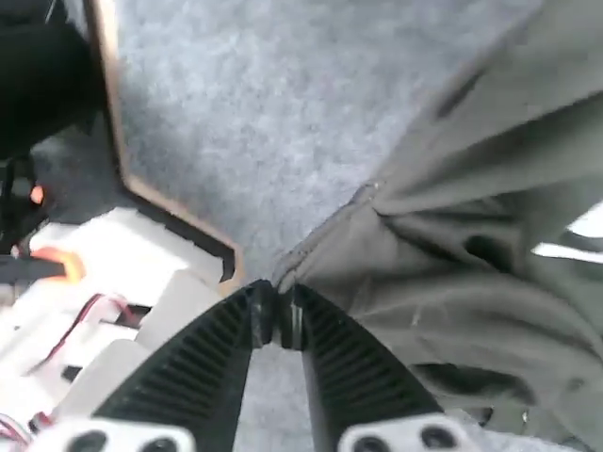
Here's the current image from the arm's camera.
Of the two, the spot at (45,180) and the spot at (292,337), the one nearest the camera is the spot at (292,337).
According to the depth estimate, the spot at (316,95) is 171 mm from the camera.
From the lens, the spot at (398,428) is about 75 mm away.
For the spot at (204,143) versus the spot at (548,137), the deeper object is the spot at (204,143).
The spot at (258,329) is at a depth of 118 mm.
